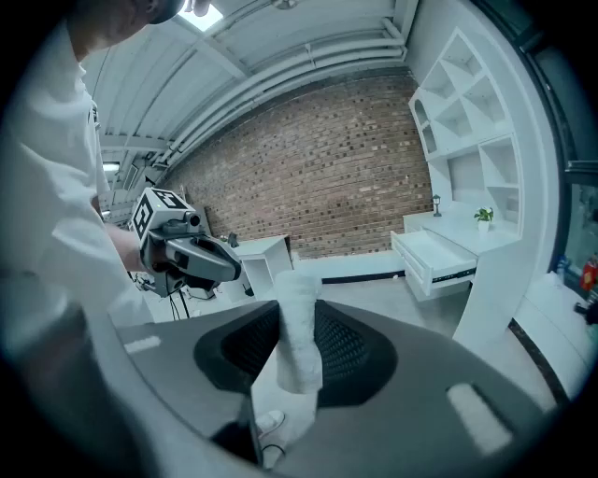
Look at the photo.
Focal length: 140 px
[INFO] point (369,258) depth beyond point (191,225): 1372 mm
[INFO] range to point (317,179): 1530 mm
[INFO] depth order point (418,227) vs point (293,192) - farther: Point (293,192)
